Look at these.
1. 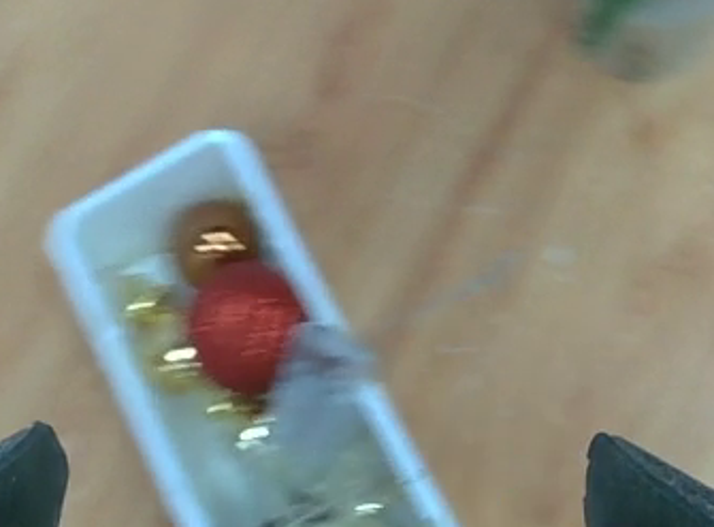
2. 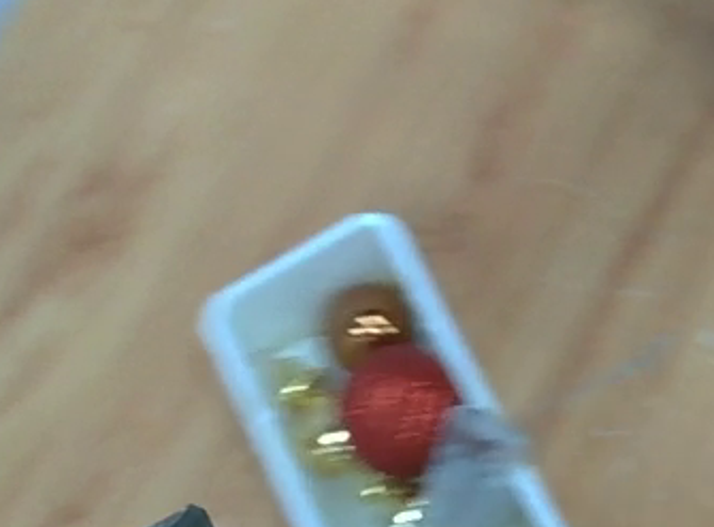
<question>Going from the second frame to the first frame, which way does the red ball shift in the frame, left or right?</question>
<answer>left</answer>
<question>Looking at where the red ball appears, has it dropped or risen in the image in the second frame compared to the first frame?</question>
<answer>dropped</answer>
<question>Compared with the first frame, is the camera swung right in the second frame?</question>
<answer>no</answer>
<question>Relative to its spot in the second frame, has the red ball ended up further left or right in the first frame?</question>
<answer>left</answer>
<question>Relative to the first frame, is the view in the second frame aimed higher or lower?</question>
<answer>higher</answer>
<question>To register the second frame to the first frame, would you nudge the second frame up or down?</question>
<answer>up</answer>
